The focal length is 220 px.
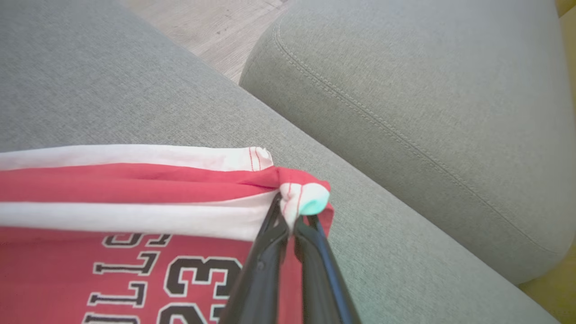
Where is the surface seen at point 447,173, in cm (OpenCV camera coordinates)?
(20.6, -0.8, 28.4)

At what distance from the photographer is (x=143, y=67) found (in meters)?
0.189

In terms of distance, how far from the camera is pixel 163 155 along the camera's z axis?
14.2cm

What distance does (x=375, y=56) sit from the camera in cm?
29.4

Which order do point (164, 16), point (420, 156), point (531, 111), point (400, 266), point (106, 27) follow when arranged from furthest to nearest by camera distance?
1. point (164, 16)
2. point (531, 111)
3. point (420, 156)
4. point (106, 27)
5. point (400, 266)

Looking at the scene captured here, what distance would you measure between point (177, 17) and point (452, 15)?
79.7 centimetres

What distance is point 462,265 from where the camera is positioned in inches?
7.47

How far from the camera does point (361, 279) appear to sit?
0.153 m

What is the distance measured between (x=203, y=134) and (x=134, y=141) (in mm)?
46

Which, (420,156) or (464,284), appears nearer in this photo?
(464,284)

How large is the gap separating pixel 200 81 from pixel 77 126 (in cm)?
10.0

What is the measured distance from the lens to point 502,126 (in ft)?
0.978

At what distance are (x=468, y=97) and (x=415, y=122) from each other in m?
0.096

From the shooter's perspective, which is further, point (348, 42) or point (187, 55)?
point (348, 42)

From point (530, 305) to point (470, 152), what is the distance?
17.5cm

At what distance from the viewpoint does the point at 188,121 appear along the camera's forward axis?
0.175 metres

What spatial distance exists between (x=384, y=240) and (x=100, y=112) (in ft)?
0.765

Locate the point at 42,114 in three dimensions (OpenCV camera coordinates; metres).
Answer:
(-0.168, -0.045, 0.144)

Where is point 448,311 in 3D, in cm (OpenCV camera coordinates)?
(12.1, 9.9, 16.2)

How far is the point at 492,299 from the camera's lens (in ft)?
0.599

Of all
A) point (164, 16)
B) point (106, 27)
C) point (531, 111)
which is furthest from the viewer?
point (164, 16)

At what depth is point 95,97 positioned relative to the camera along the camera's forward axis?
0.161m

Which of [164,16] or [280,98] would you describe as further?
[164,16]
